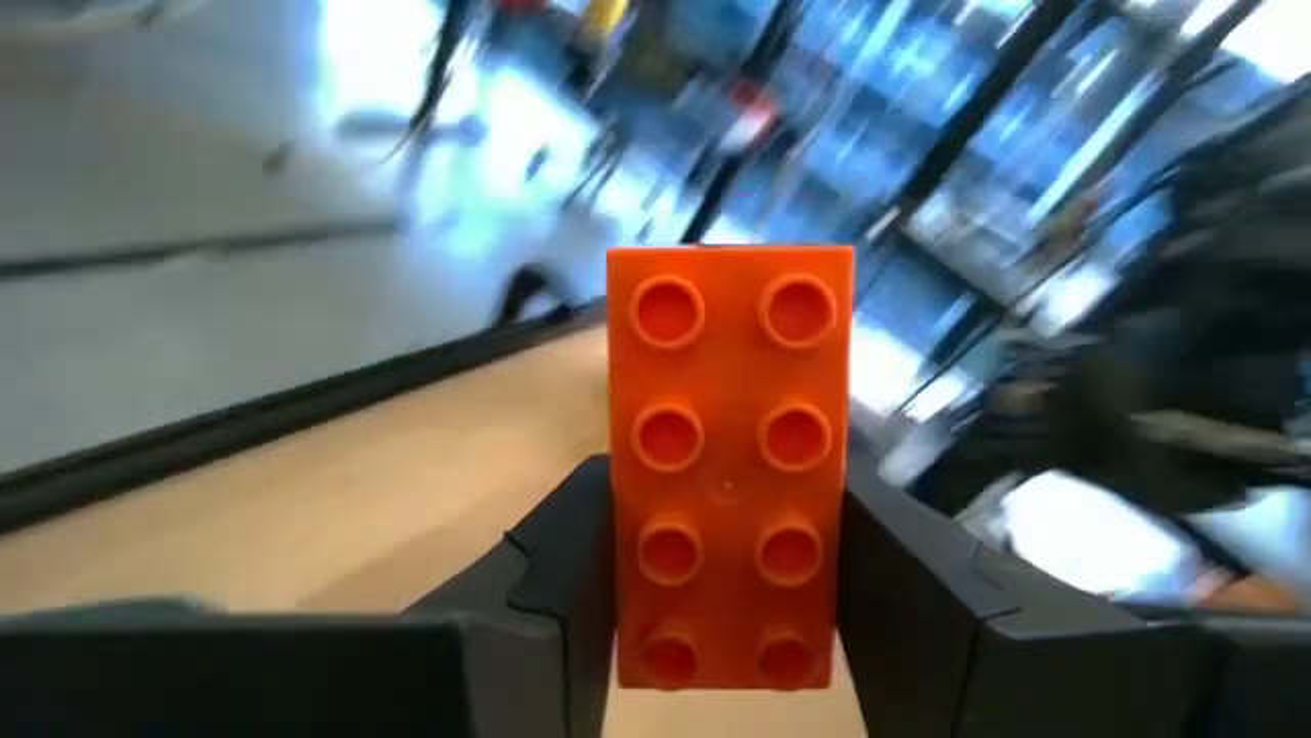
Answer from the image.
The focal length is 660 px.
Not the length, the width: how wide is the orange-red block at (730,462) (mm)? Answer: About 31 millimetres, judging by the image.
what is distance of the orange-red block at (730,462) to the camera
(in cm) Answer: 8.8 centimetres, roughly.
